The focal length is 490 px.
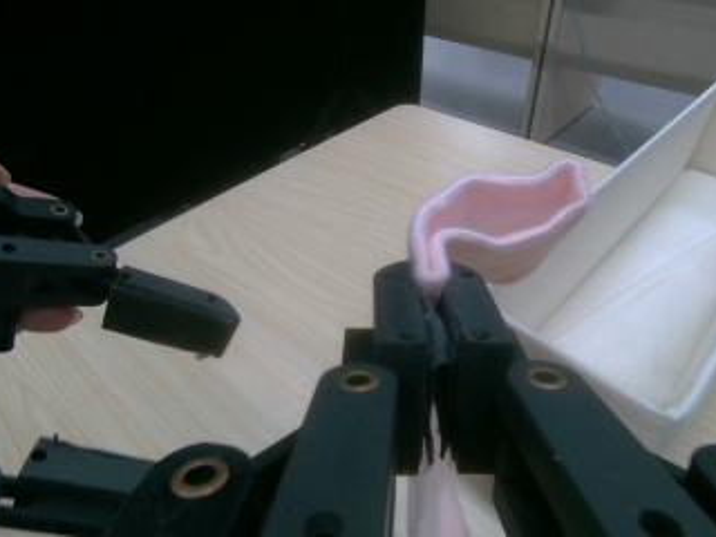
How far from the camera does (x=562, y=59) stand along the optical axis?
1371 millimetres

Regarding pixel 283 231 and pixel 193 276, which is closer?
pixel 193 276

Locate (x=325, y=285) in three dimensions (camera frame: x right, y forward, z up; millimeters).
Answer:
(-26, 397, -14)

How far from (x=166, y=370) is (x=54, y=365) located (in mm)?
83

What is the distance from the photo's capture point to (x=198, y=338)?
0.563ft

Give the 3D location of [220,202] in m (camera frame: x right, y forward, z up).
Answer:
(-0.138, 0.495, 0.066)

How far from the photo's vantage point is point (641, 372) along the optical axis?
0.297 m

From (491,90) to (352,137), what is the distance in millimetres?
1431

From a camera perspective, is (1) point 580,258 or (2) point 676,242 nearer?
(1) point 580,258

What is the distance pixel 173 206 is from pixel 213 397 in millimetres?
731

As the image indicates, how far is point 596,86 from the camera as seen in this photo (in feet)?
5.011

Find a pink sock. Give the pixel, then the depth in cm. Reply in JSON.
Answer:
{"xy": [497, 220], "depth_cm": 14.3}

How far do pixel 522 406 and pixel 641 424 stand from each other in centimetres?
15.7

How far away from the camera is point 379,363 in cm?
7.7

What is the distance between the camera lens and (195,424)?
30.7 cm

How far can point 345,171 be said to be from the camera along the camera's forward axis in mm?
531

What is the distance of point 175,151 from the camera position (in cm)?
91.9

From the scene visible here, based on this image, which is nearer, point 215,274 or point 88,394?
point 88,394
